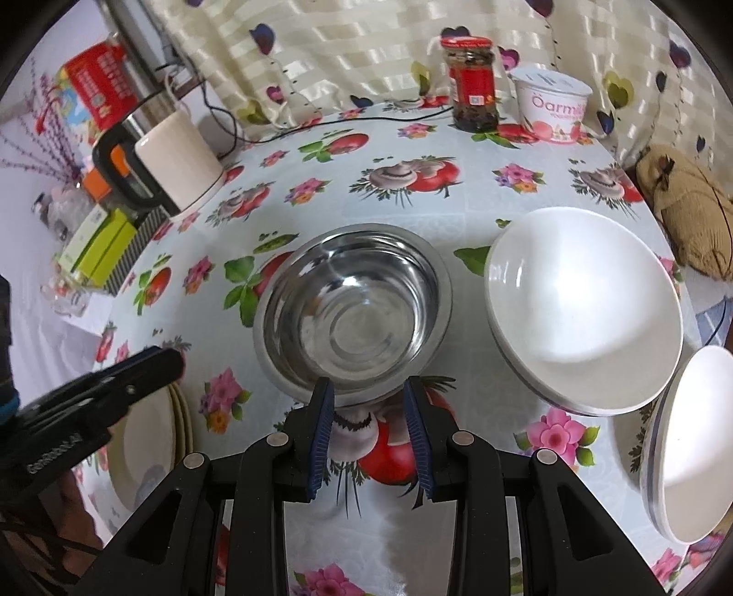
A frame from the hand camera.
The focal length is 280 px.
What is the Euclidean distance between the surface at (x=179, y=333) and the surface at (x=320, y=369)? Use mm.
193 millimeters.
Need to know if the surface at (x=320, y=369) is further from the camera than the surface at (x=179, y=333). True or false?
False.
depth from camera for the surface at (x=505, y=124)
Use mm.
300 millimeters.
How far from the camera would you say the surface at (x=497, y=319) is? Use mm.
104 millimeters.
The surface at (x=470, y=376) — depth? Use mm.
164 millimeters.
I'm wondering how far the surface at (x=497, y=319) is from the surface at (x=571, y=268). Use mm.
73 millimeters.
